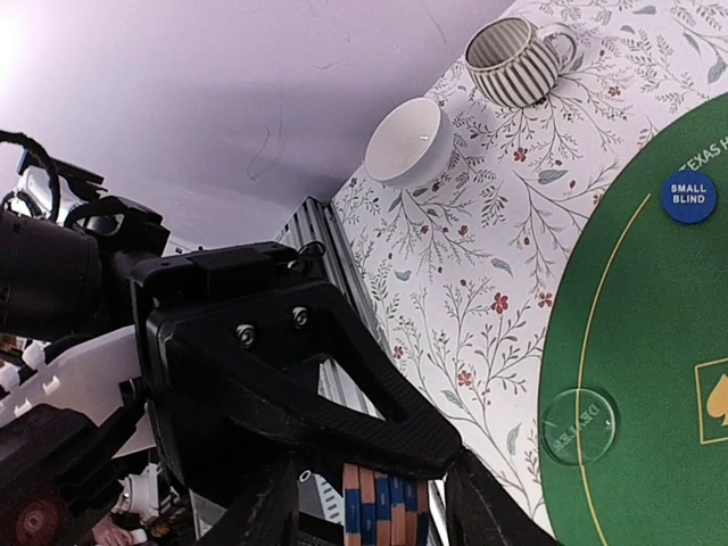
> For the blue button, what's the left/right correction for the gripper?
25.7 centimetres right, roughly.
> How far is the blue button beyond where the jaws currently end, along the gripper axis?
Roughly 17.2 centimetres ahead of the tips.
